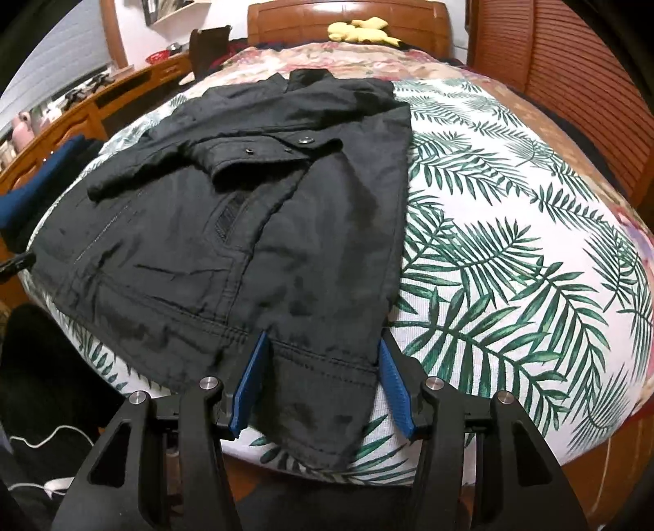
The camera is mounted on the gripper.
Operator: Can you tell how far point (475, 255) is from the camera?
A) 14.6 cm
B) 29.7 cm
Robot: A)
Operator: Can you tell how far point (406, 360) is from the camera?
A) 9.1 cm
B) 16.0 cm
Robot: A)
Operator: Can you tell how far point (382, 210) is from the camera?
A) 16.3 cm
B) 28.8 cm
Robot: A)
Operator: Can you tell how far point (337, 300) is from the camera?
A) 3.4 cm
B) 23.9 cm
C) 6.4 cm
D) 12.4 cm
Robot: D)
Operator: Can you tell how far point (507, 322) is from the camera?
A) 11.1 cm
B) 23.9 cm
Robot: A)
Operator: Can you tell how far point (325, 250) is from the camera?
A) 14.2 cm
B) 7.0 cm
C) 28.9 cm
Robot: A)
